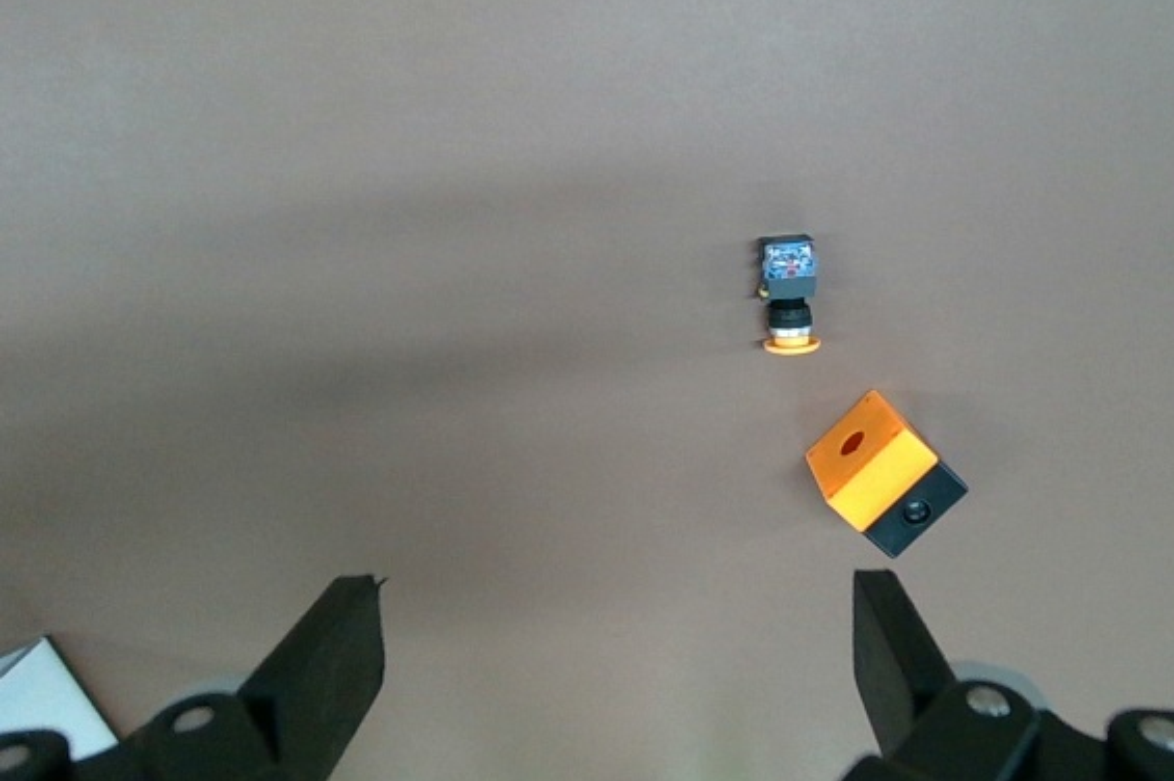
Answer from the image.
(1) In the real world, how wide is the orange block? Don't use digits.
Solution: seven centimetres
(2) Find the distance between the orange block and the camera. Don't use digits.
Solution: fifty-two centimetres
